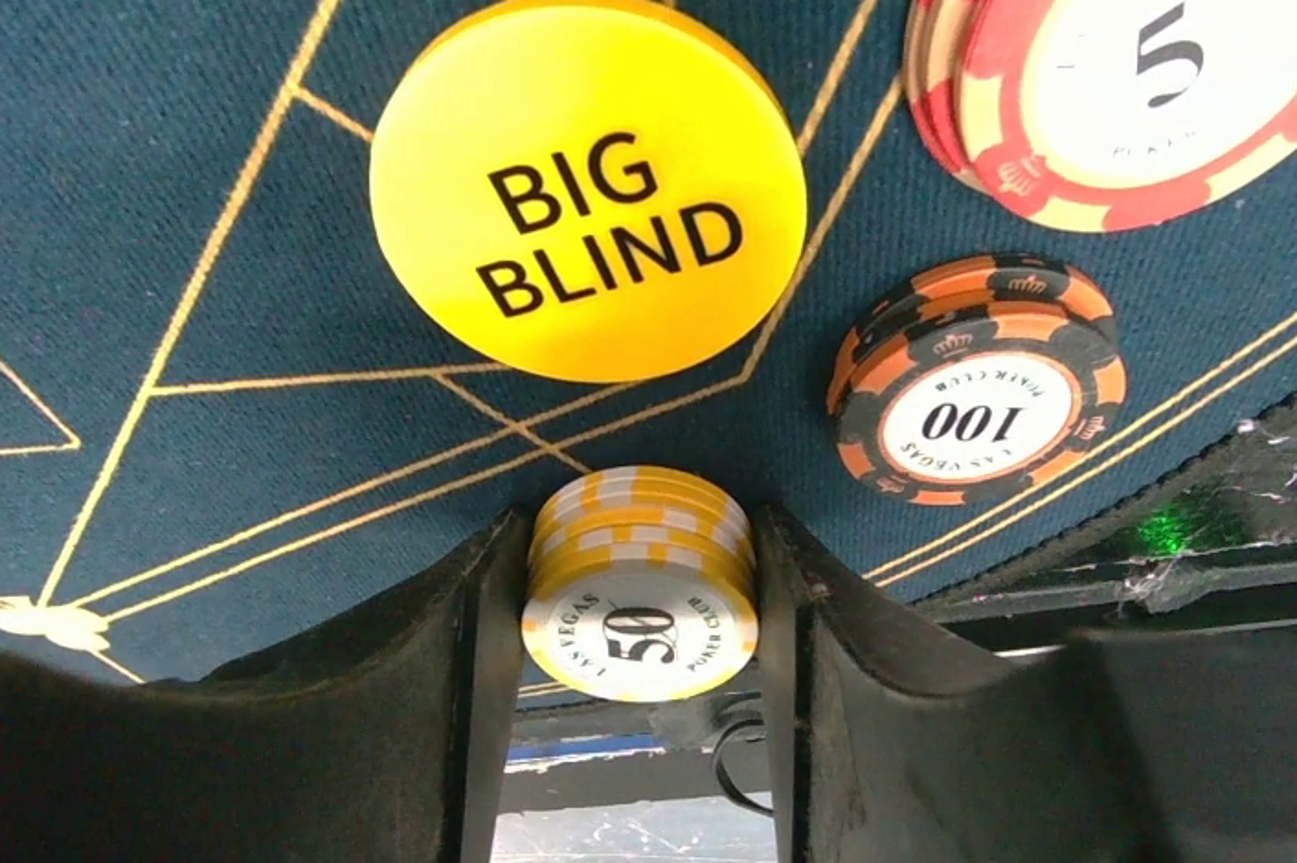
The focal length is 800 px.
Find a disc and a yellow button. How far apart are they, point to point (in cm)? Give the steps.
Disc: pixel (1143, 90), depth ≈ 7.6 cm
Yellow button: pixel (586, 182), depth ≈ 8.8 cm
Difference in the image plane ≈ 5.5 cm
Depth difference = 8.8 - 7.6 = 1.2 cm
Total distance = sqrt(difference in the image plane^2 + depth difference^2) = sqrt(5.5^2 + 1.2^2) = 5.6 cm
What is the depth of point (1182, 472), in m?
0.138
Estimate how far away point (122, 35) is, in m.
0.080
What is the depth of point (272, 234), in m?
0.099
